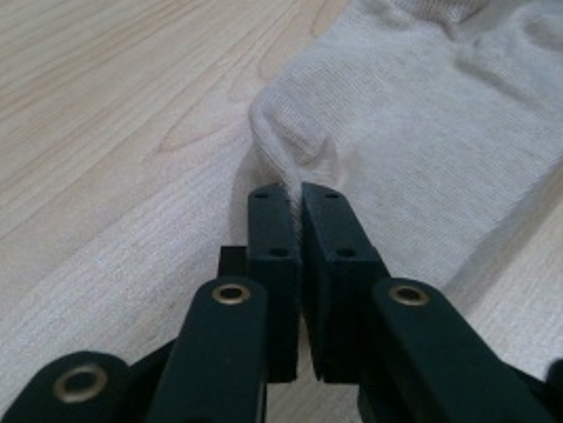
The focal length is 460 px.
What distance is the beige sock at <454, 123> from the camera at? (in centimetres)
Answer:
14.5 cm.
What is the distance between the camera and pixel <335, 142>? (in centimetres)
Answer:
13.5 cm.
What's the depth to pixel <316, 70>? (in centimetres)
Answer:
14.4 cm.
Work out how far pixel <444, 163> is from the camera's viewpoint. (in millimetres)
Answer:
133 mm.
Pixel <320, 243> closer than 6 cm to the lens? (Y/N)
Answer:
N.
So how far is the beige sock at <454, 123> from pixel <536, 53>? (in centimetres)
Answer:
5.1 cm.
